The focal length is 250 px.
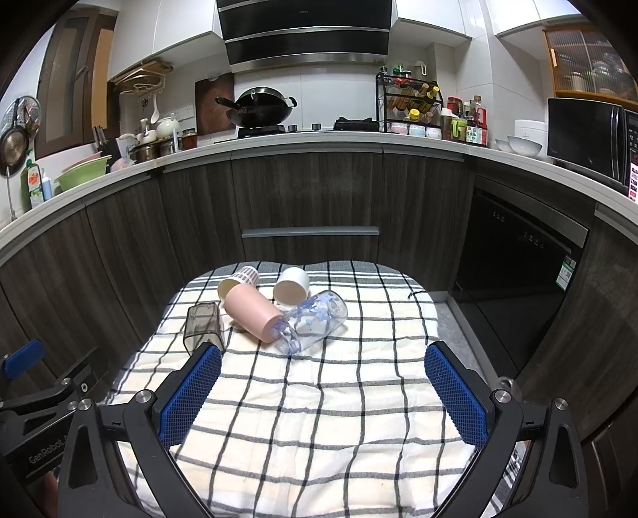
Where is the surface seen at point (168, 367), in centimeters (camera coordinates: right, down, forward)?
(-27.0, 16.5, 34.6)

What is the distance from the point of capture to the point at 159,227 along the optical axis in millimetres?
937

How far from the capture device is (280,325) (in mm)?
367

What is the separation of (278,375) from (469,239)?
96.2cm

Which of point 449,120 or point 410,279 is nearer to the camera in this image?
point 410,279

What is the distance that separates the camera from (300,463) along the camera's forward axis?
9.04 inches

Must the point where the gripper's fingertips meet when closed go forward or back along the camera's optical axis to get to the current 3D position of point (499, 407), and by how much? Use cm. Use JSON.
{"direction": "back", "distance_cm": 7.2}

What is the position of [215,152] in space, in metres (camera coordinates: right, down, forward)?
(-0.420, -0.477, 0.811)

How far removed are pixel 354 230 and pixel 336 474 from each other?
35.49 inches

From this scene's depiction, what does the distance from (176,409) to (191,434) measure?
28.3cm

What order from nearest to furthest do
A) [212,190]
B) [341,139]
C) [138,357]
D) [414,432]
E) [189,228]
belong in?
[414,432], [138,357], [341,139], [212,190], [189,228]

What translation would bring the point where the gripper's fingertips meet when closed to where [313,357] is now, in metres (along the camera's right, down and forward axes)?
(-0.017, 0.101, 0.256)

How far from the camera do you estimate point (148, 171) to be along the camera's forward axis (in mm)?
796

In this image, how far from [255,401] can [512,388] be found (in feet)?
2.29

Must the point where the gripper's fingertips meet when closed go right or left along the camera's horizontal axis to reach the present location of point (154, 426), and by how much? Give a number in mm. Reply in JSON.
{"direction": "left", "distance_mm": 55}

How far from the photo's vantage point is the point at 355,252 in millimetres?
1062

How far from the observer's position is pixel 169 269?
1032 millimetres

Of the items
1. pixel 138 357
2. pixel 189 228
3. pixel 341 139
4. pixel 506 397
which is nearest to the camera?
pixel 506 397

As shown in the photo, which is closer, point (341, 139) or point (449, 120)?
point (341, 139)

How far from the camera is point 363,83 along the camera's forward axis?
1.10 metres

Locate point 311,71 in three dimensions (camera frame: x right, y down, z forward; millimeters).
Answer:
(-70, -1182, 1074)

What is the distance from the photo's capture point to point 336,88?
113.2cm

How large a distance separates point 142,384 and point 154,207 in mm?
874

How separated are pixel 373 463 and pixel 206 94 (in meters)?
1.79

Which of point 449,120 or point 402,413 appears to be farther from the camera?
point 449,120

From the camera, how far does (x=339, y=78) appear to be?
3.591ft

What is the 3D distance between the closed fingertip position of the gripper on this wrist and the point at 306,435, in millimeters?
219
